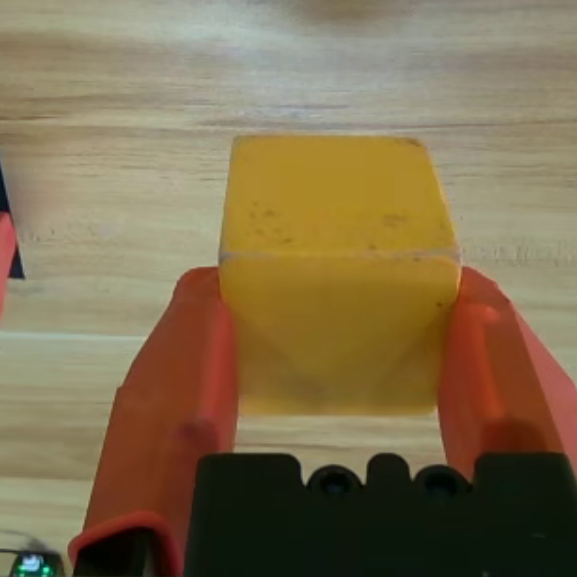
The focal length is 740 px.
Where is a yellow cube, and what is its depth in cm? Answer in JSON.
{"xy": [339, 254], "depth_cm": 12.5}
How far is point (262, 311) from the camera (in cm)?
13.0
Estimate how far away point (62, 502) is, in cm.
36.6
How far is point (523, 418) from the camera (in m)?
0.10
